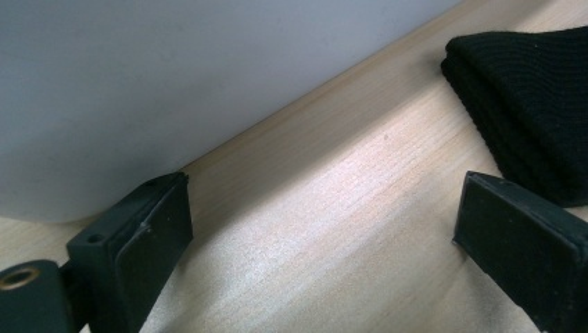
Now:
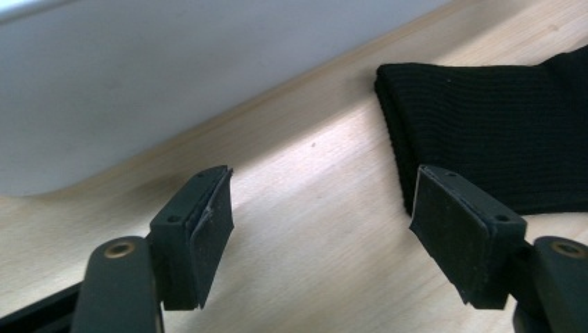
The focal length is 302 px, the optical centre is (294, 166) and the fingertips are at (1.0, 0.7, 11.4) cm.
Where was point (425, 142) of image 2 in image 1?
[535, 109]
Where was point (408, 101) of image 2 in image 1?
[500, 69]
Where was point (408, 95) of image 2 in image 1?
[498, 62]
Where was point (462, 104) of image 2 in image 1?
[554, 73]
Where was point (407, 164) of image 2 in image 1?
[514, 142]
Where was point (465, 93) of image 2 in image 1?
[554, 61]
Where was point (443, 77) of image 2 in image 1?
[529, 42]
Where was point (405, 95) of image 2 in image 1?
[495, 62]
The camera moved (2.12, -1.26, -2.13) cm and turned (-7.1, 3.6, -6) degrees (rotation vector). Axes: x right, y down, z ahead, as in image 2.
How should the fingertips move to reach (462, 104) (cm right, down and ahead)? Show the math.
Same point in image 1: (554, 73)
Lens distortion: small
Corrected for the turn = (554, 73) rotated by (7.1, -3.6, 6) degrees = (542, 63)
Shift in x = 542 − 462 = 80 px
Pixels from centre = 542 − 294 = 248 px
Depth = (focal length × move right − pixels from centre × move ahead) ÷ shift = (302 × 2.12 − 248 × (-2.13)) ÷ 80 = (640.24 − (-528.24)) ÷ 80 = 1168.48 ÷ 80 = 14.6 cm
Right of the camera = (x − centre x) × depth ÷ focal length = (462 − 294) × 14.6 ÷ 302 = 8.1 cm
Down from the camera = (y − centre y) × depth ÷ focal length = (104 − 166) × 14.6 ÷ 302 = -3.0 cm
From the fingertips = (right, down, depth) − fingertips = (8.1, -3.0, 14.6) − (1.0, 0.7, 11.4) = (7.1, -3.7, 3.2) cm
Between the fingers? no
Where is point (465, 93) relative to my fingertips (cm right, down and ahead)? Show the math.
Same point in image 1: (554, 61)
Lens distortion: small
Corrected for the turn = (554, 61) rotated by (7.1, -3.6, 6) degrees = (544, 51)
Shift in x = 544 − 465 = 79 px
Pixels from centre = 544 − 294 = 250 px
Depth = (focal length × move right − pixels from centre × move ahead) ÷ shift = (302 × 2.12 − 250 × (-2.13)) ÷ 79 = (640.24 − (-532.5)) ÷ 79 = 1172.74 ÷ 79 = 14.8 cm
Right of the camera = (x − centre x) × depth ÷ focal length = (465 − 294) × 14.8 ÷ 302 = 8.4 cm
Down from the camera = (y − centre y) × depth ÷ focal length = (93 − 166) × 14.8 ÷ 302 = -3.6 cm
From the fingertips = (right, down, depth) − fingertips = (8.4, -3.6, 14.8) − (1.0, 0.7, 11.4) = (7.4, -4.3, 3.4) cm
Between the fingers? no
